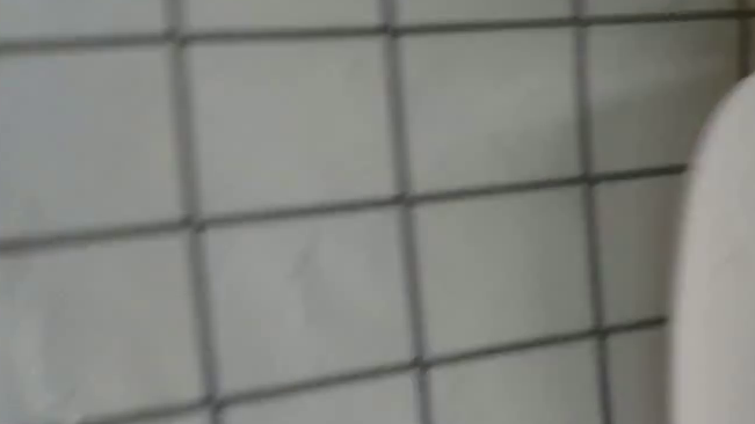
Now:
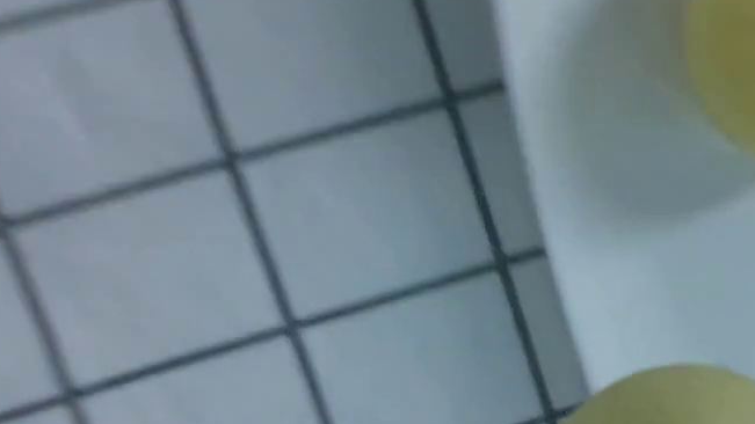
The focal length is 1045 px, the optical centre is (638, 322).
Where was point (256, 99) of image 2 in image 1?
[449, 316]
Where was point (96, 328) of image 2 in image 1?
out of view
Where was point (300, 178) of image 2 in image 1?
[472, 386]
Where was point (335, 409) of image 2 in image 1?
out of view
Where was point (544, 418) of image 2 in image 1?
out of view
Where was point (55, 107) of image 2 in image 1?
[282, 304]
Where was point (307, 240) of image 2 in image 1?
out of view
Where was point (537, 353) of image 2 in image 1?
out of view
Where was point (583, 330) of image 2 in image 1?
out of view
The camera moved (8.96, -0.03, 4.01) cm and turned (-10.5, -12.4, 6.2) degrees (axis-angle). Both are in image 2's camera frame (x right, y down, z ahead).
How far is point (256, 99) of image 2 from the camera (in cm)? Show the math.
Match in image 1: (449, 316)
Lens distortion: small
Corrected for the turn = (449, 316) rotated by (10.5, 12.4, -6.2) degrees = (666, 132)
Disparity in x = 666 - 256 = 410 px
Pixels from centre = 666 - 638 = 28 px
Depth = (focal length * move right - pixels from centre * move ahead) / disparity = (1045 * 8.96 - 28 * 4.01) / 410 = (9363.2 - 112.28) / 410 = 9250.92 / 410 = 22.6 cm
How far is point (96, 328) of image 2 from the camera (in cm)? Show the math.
Match in image 1: out of view, so can't triangulate
Estimated depth ≈ 22.8 cm
